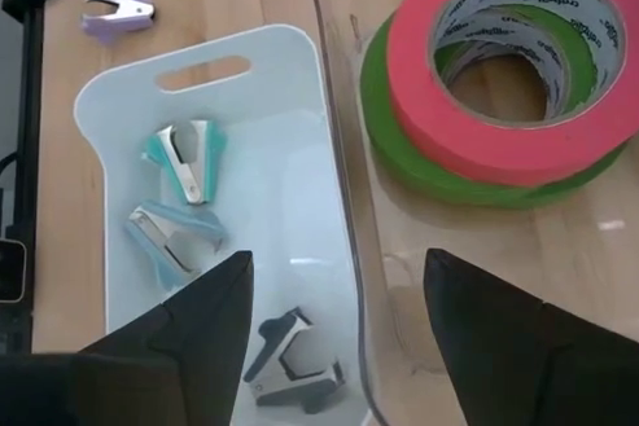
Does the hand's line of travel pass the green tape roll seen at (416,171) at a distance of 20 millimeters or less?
no

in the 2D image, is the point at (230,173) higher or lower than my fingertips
The point at (230,173) is higher in the 2D image.

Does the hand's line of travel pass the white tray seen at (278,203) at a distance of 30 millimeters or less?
no

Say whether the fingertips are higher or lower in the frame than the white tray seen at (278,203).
In the frame, the fingertips appear lower than the white tray seen at (278,203).

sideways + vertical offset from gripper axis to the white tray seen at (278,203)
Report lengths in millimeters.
Move the gripper 26 millimeters left and 44 millimeters down.

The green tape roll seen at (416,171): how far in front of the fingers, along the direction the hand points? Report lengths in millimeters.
Roughly 104 millimeters ahead of the tips.

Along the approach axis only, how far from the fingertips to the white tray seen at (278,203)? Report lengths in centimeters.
15.7 centimeters more.

